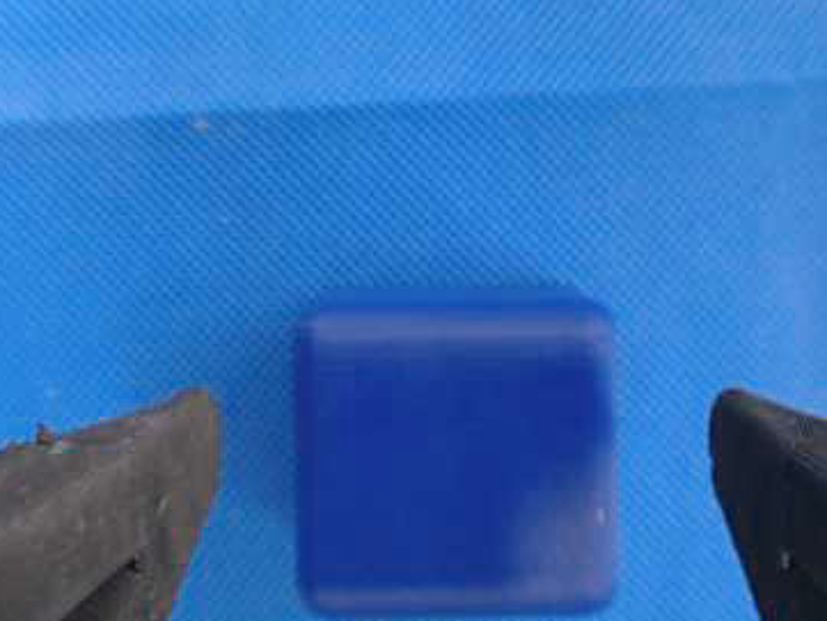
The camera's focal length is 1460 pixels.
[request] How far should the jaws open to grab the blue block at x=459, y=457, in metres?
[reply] 0.040
